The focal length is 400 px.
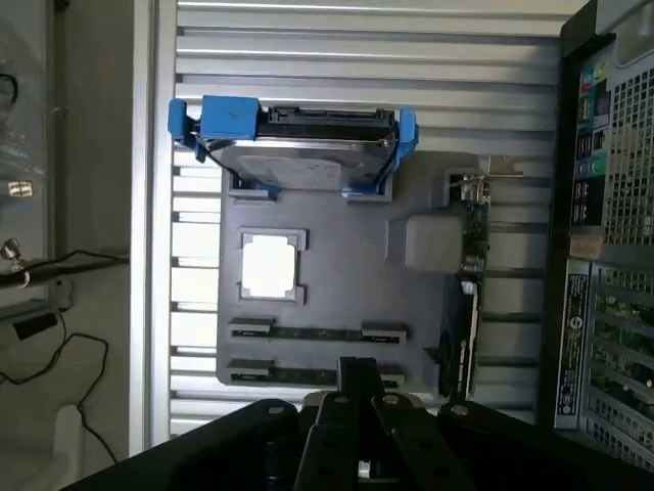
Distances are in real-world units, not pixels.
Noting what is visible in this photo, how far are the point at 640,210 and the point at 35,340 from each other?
60.91 inches

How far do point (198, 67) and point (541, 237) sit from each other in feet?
1.092

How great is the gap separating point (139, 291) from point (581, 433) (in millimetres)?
395

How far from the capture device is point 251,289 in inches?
13.03

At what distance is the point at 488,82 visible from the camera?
342 mm

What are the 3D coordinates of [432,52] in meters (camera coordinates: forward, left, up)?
(0.343, -0.092, 0.170)

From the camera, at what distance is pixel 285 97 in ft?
1.137

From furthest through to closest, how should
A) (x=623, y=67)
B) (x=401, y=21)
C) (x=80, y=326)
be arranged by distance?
1. (x=80, y=326)
2. (x=401, y=21)
3. (x=623, y=67)

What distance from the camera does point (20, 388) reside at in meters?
1.277

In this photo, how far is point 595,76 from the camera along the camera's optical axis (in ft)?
0.981

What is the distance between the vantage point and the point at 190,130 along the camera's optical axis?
19.2cm

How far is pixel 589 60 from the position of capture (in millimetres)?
308

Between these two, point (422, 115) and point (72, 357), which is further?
point (72, 357)

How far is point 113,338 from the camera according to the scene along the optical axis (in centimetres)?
125.5

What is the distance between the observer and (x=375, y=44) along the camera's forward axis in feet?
1.132

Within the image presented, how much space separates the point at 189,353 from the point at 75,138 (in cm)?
111.3

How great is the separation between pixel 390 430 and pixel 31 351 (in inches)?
60.72

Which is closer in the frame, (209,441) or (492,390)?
(209,441)

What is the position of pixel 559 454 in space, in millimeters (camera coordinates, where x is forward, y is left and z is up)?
(83, -49, -43)

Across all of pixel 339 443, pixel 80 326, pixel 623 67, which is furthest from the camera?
pixel 80 326

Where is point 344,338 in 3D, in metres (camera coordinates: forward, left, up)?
(0.341, -0.016, -0.074)

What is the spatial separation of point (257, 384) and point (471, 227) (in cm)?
21.7

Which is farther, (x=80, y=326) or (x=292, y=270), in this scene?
(x=80, y=326)
